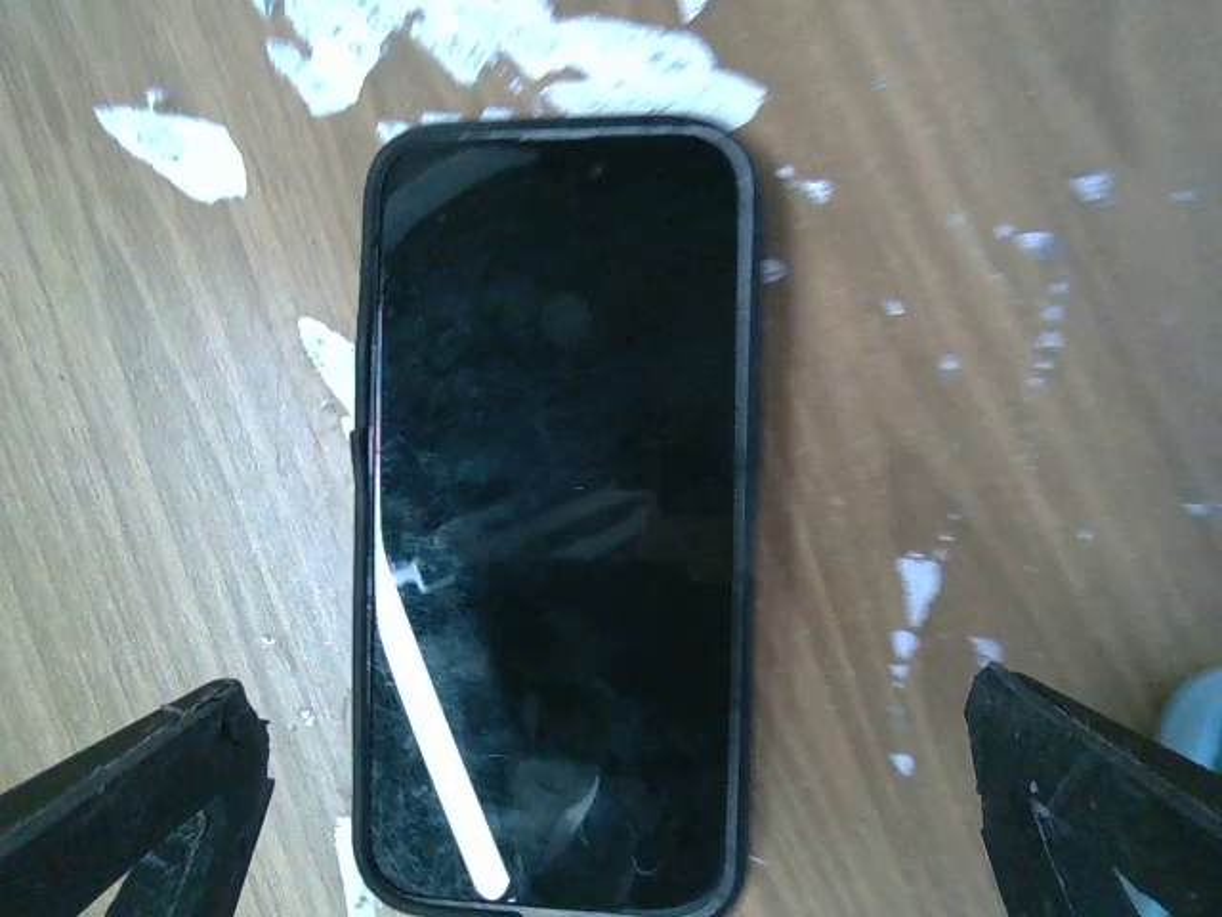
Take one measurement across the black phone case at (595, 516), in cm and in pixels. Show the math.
Real span ≈ 7.8 cm
Endpoints: (355, 515), (752, 518)
Apparent span = sqrt((752 - 355)^2 + (518 - 515)^2) = 397 px
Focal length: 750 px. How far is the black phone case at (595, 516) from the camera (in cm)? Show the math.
Distance from the camera = focal length * real span / apparent span = 750 * 7.8 / 397 = 14.7 cm
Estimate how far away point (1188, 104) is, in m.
0.142
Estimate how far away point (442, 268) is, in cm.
14.5
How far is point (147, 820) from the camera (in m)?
0.072
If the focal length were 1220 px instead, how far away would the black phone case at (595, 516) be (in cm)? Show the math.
Distance from the camera = focal length * real span / apparent span = 1220 * 7.8 / 397 = 24.0 cm
